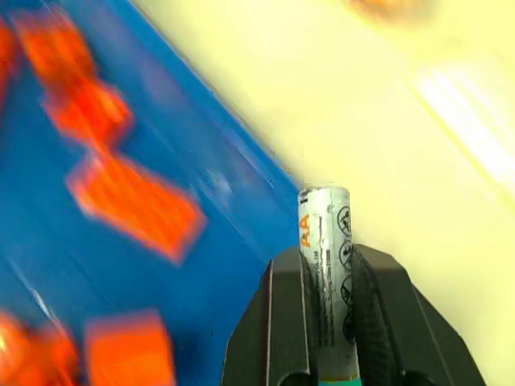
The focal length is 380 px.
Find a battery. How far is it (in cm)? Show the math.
Location: (325, 226)
Endpoints: (322, 187), (333, 381)
Apparent size = √((333 − 322)² + (381 − 187)²) = 194 px
Real size ≈ 4.4 cm
Depth = focal length × real size ÷ apparent size = 380 × 4.4 ÷ 194 = 8.6 cm
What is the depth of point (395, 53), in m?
0.327
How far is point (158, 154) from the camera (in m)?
0.217
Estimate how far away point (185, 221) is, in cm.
21.0
